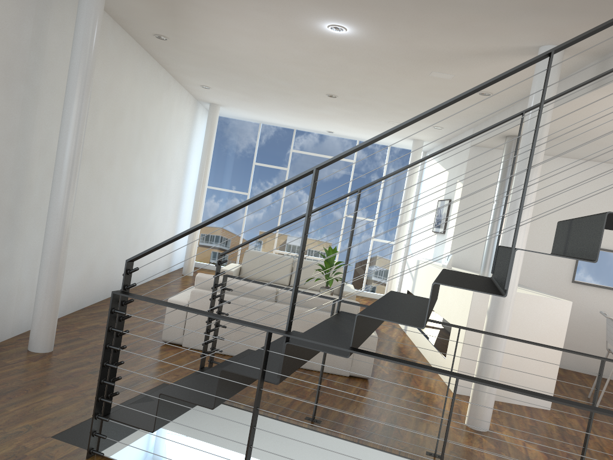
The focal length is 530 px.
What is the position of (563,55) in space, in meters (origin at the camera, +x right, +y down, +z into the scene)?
(1.55, -1.14, 3.21)

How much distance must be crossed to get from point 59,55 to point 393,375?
3348mm

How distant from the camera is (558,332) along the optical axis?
400 centimetres

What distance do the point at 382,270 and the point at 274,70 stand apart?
434cm

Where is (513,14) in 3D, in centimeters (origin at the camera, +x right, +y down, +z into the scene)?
(112, -124, 286)

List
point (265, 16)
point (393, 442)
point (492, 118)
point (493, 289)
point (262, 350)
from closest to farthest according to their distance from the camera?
point (493, 289), point (262, 350), point (393, 442), point (265, 16), point (492, 118)

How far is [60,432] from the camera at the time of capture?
2380 millimetres

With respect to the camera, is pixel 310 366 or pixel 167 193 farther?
pixel 167 193

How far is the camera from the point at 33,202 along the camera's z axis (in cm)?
351

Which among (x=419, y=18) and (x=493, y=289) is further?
(x=419, y=18)

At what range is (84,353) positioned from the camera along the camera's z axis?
348 cm

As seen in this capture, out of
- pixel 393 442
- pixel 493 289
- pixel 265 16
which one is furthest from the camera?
pixel 265 16

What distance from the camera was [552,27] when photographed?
116 inches

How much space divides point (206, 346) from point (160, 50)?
3.12m

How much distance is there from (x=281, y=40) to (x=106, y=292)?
289 cm

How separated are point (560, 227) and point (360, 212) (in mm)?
5959

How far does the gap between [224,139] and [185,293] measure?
15.0ft

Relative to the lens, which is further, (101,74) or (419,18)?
(101,74)

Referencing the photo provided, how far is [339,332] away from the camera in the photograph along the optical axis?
91.9 inches

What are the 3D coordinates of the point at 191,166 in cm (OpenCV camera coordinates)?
(-164, -111, 761)

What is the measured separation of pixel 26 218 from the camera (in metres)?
3.46

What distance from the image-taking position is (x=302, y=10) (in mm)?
3339

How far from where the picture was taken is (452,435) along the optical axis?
3178mm
